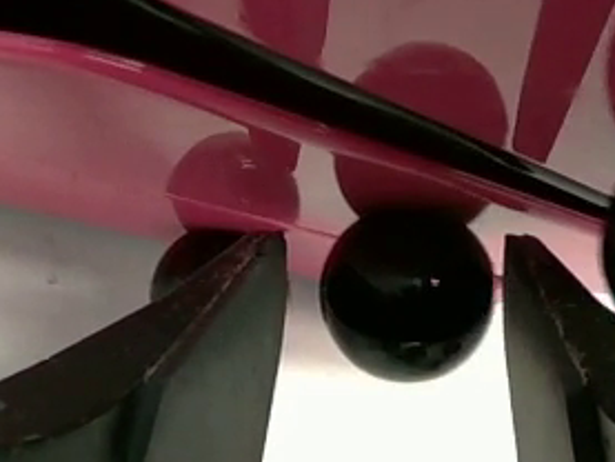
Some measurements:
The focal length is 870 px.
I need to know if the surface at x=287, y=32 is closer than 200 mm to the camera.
Yes
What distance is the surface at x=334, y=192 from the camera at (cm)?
About 14.2 cm
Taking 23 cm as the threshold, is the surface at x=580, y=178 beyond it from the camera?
No
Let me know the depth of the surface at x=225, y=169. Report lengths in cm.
About 13.5 cm
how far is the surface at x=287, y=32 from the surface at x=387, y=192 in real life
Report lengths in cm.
About 5.5 cm
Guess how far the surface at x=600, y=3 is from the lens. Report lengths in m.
About 0.071 m
